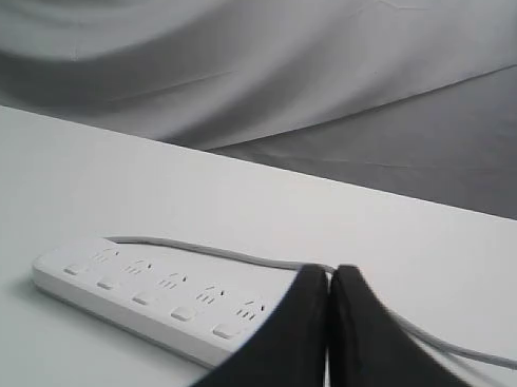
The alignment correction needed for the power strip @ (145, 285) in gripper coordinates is 15.1 cm to the left and 16.6 cm down.
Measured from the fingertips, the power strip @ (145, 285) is 37.0 cm away.
